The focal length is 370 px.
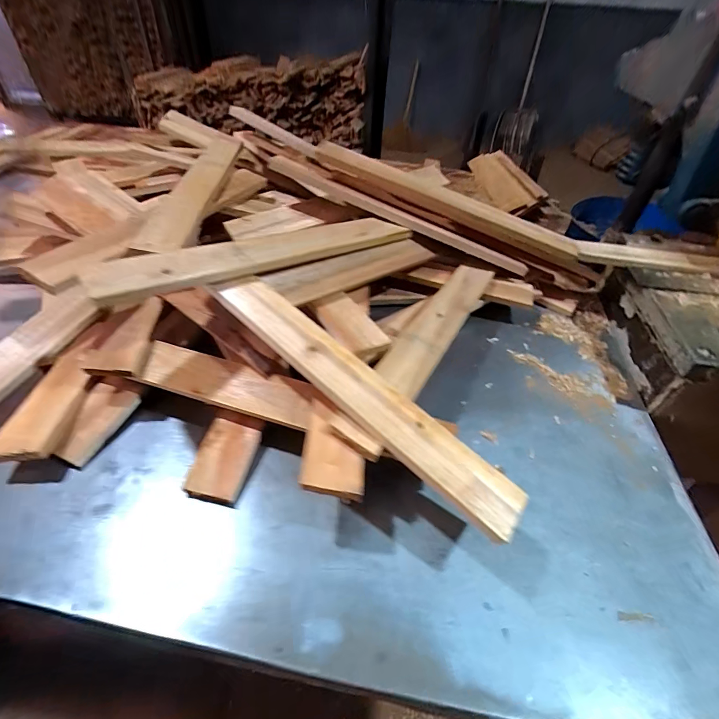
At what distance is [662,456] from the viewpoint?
494mm

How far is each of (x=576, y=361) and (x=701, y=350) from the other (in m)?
0.16

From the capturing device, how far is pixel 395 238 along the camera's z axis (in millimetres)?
623

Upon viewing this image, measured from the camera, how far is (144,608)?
347 millimetres

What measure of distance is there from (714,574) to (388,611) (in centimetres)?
35.4

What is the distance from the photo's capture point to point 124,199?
620 millimetres

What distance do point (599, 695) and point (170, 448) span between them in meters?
0.50

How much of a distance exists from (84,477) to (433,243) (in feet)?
2.04

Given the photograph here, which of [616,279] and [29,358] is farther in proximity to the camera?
[616,279]

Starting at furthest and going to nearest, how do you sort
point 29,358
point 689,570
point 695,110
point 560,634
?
point 695,110
point 29,358
point 689,570
point 560,634

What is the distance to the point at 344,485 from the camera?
360mm

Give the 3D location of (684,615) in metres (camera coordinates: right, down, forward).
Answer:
(0.319, 0.252, 0.363)

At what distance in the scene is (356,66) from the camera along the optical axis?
156.3cm

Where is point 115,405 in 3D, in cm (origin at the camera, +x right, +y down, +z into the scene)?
(-31.7, 6.0, 48.1)

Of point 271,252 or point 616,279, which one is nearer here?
point 271,252

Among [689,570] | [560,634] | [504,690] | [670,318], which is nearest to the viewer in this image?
[504,690]

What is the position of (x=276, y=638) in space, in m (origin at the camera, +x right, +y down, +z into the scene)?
(-0.075, 0.251, 0.332)

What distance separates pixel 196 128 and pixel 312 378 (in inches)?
27.77

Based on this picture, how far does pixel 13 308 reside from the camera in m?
0.68

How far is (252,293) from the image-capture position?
45.2 centimetres

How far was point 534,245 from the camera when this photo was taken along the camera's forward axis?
2.263ft

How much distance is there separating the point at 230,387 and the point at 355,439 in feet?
0.61

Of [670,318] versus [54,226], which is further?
[54,226]
